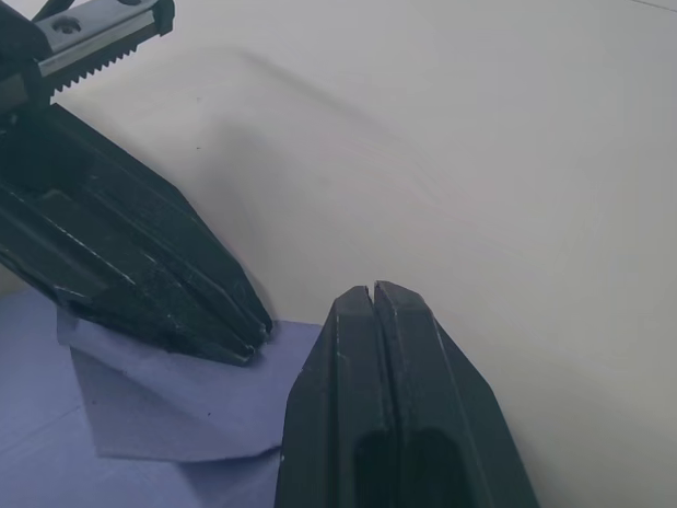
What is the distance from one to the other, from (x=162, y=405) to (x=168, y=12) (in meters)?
0.109

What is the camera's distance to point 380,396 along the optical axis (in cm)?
6.2

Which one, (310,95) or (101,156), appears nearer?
(101,156)

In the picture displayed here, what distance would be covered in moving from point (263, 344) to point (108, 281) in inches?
1.42

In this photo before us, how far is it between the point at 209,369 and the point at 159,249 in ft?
0.096

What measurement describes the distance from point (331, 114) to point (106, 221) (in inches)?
3.70

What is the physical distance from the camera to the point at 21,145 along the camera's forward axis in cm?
9.9

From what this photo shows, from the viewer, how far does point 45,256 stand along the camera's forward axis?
0.086m

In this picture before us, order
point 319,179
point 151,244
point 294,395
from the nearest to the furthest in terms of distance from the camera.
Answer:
point 294,395 → point 151,244 → point 319,179

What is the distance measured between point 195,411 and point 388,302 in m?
0.048

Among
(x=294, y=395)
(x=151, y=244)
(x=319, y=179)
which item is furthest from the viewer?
(x=319, y=179)

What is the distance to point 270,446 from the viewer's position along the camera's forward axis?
0.278 feet

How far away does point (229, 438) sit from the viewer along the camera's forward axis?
86 millimetres

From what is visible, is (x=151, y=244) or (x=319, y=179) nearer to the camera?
(x=151, y=244)

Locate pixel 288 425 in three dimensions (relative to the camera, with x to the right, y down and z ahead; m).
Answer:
(-0.007, 0.025, 0.063)

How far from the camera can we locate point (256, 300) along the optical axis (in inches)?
3.99

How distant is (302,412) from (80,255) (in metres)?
0.059

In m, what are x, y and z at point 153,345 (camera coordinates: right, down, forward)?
(-0.042, 0.021, 0.096)

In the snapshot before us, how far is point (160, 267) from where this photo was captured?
9.2cm

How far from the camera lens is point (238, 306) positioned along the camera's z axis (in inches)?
3.78

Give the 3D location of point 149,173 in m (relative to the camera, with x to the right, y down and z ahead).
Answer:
(-0.048, -0.020, 0.107)

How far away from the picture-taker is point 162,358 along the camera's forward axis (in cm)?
9.7

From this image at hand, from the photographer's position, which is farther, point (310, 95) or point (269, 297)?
point (310, 95)
